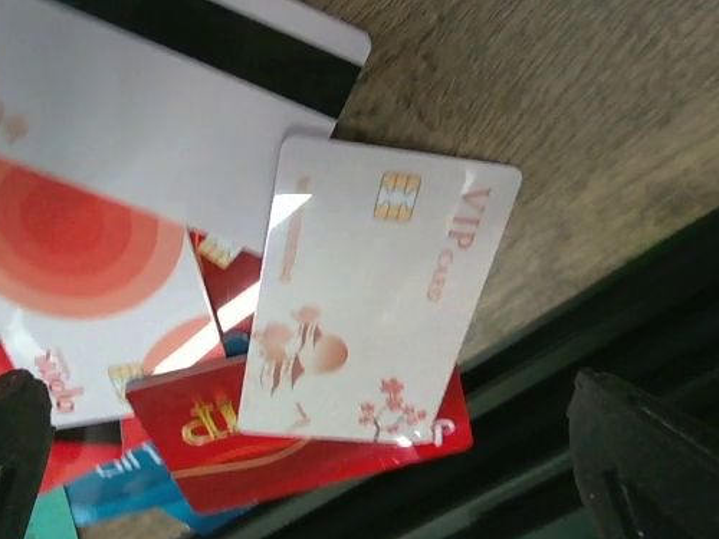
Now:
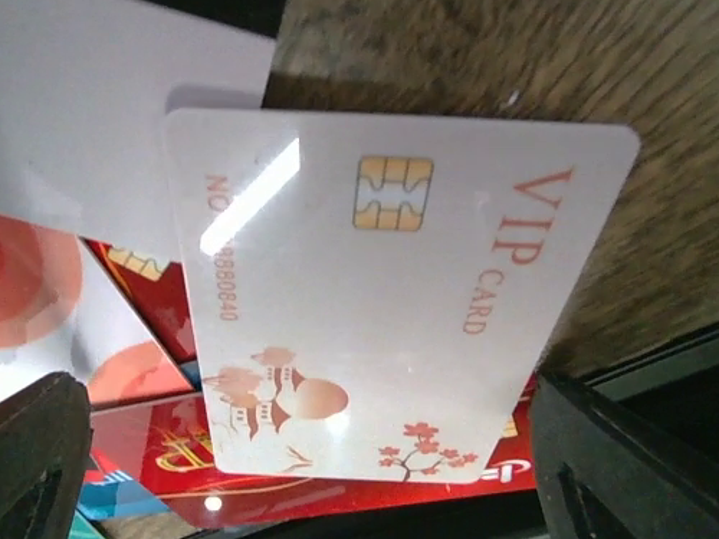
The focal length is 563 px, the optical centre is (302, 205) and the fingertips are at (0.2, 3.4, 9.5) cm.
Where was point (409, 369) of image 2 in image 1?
[391, 328]
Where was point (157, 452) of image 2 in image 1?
[185, 422]
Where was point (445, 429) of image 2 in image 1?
[408, 384]
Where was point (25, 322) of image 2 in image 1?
[119, 297]
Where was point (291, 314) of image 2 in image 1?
[322, 280]
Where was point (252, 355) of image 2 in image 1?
[291, 313]
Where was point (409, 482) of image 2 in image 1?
[377, 442]
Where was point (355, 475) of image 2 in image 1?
[340, 433]
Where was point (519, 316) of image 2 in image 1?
[460, 287]
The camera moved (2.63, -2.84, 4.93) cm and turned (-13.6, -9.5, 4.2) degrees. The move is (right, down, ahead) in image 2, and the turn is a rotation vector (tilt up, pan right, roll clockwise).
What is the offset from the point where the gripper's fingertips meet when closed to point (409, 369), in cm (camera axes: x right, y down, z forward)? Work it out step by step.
Match in image 1: (391, 328)
Lens distortion: small
Corrected for the turn = (391, 328) rotated by (13.6, 9.5, -4.2) degrees = (492, 184)
Shift in y = 184 - 369 = -185 px
Pixels from centre = 184 - 205 = -21 px
Depth = (focal length · move down - pixels from centre · move ahead) / shift = (563 · (-2.84) - (-21) · 4.93) / (-185) = (-1598.92 - (-103.53)) / (-185) = -1495.39 / (-185) = 8.1 cm
Right of the camera = (x - centre x) · depth / focal length = (409 - 302) · 8.1 / 563 = 1.5 cm
Down from the camera = (y - centre y) · depth / focal length = (369 - 205) · 8.1 / 563 = 2.4 cm
Offset = (right, down, depth) - fingertips = (1.5, 2.4, 8.1) - (0.2, 3.4, 9.5) = (1.3, -1.0, -1.4) cm
Between the fingers? maybe
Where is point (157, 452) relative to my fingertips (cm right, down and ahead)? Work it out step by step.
Match in image 1: (185, 422)
Lens distortion: small
Corrected for the turn = (185, 422) rotated by (13.6, 9.5, -4.2) degrees = (295, 280)
Shift in y = 280 - 452 = -172 px
Pixels from centre = 280 - 205 = 75 px
Depth = (focal length · move down - pixels from centre · move ahead) / shift = (563 · (-2.84) - 75 · 4.93) / (-172) = (-1598.92 - 369.75) / (-172) = -1968.67 / (-172) = 11.4 cm
Right of the camera = (x - centre x) · depth / focal length = (157 - 302) · 11.4 / 563 = -2.9 cm
Down from the camera = (y - centre y) · depth / focal length = (452 - 205) · 11.4 / 563 = 5.0 cm
Offset = (right, down, depth) - fingertips = (-2.9, 5.0, 11.4) - (0.2, 3.4, 9.5) = (-3.1, 1.6, 1.9) cm
Between the fingers? no
